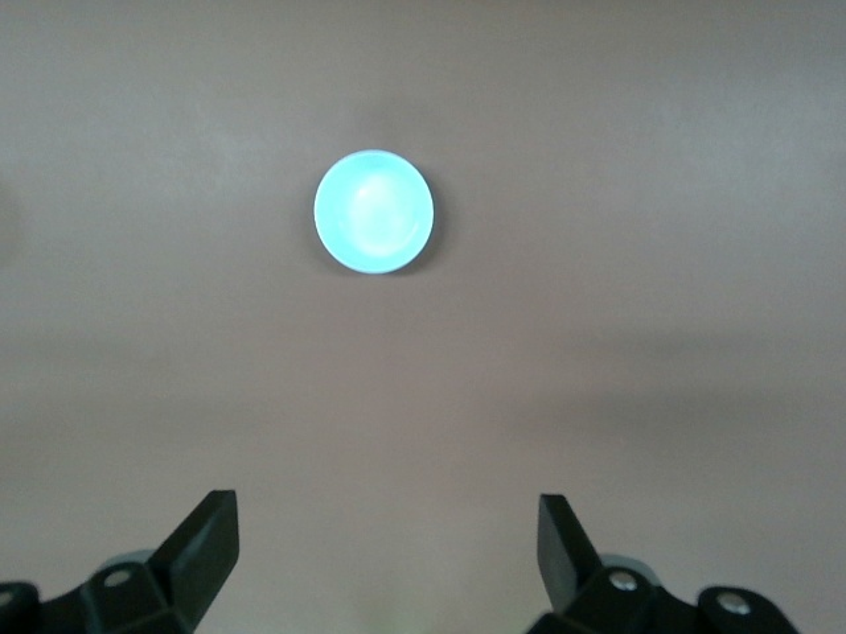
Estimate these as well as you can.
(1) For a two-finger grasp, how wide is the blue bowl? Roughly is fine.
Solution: Approximately 123 mm.
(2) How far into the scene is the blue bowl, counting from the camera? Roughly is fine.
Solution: Approximately 547 mm.
